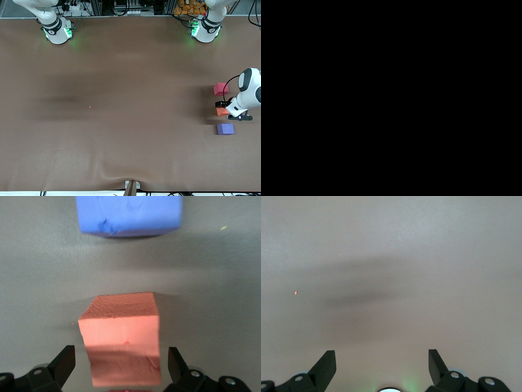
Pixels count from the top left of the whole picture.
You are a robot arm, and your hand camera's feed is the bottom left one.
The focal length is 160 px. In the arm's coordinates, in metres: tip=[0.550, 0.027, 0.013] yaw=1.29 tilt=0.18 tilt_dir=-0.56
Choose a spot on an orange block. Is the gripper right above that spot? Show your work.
Orange block: at (122, 339)
Where the gripper would land: (121, 355)
Offset right in the picture ≈ 0.006 m
Offset up in the picture ≈ 0.040 m
Picture right, in the arm's axes = (cos(yaw), sin(yaw)) = (cos(1.29), sin(1.29)) = (0.277, 0.961)
Picture up, in the arm's axes = (-sin(yaw), cos(yaw)) = (-0.961, 0.277)
Move = offset right × picture right + offset up × picture up = 0.006 × (0.277, 0.961) + 0.040 × (-0.961, 0.277) = (-0.037, 0.017) m
Target = tip + move = (0.550, 0.027) + (-0.037, 0.017) = (0.513, 0.044) m
Distance to move = √((-0.037)² + 0.017²) = 0.041 m
Lined up (within 0.02 m)? 0.041 ≥ 0.02, so no
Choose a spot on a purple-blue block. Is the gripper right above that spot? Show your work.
Purple-blue block: at (128, 214)
Where the gripper would land: (121, 355)
Offset right in the picture ≈ 0.013 m
Offset up in the picture ≈ 0.124 m
Picture right, in the arm's axes = (cos(yaw), sin(yaw)) = (cos(1.29), sin(1.29)) = (0.277, 0.961)
Picture up, in the arm's axes = (-sin(yaw), cos(yaw)) = (-0.961, 0.277)
Move = offset right × picture right + offset up × picture up = 0.013 × (0.277, 0.961) + 0.124 × (-0.961, 0.277) = (-0.116, 0.047) m
Target = tip + move = (0.550, 0.027) + (-0.116, 0.047) = (0.434, 0.074) m
Distance to move = √((-0.116)² + 0.047²) = 0.125 m
Lined up (within 0.02 m)? 0.125 ≥ 0.02, so no
